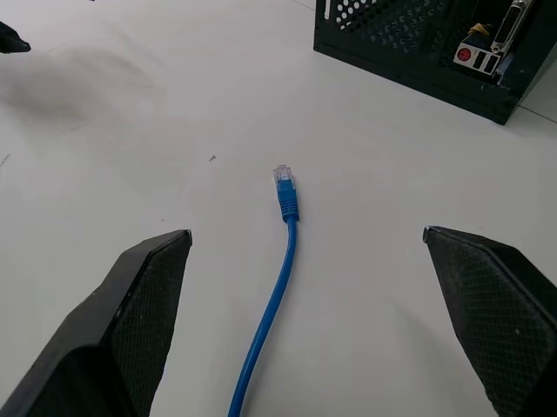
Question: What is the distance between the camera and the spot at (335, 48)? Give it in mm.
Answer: I'd say 315mm.

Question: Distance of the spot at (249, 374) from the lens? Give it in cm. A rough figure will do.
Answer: 14cm.

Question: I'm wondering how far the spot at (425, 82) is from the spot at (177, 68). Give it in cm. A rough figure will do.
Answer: Estimated: 21cm.

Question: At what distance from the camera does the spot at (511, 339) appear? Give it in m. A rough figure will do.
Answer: About 0.07m.

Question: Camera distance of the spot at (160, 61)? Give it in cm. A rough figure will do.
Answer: 32cm from the camera.

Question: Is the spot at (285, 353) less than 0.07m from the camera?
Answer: No.

